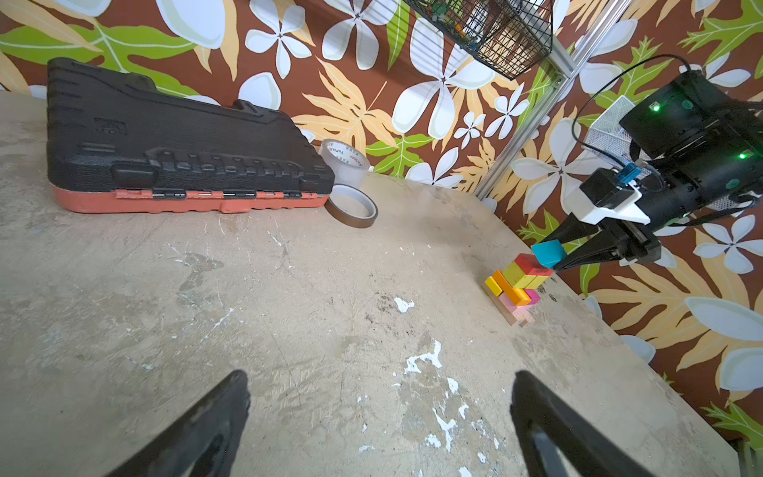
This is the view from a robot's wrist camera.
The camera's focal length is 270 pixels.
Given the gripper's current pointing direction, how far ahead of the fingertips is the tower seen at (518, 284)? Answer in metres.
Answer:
Roughly 0.268 metres.
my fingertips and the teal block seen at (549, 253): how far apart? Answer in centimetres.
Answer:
35.9 centimetres from the fingertips.
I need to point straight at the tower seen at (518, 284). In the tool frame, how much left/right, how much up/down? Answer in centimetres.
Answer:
Aligning the claw with the tower seen at (518, 284) in the end effector's frame takes 21.5 centimetres right and 15.7 centimetres down.
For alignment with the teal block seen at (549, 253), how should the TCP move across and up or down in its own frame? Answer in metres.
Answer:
To line the gripper up with the teal block seen at (549, 253) in its own frame, it should move 0.236 metres right and 0.096 metres down.
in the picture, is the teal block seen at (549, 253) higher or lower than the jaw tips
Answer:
The teal block seen at (549, 253) is higher in the picture.
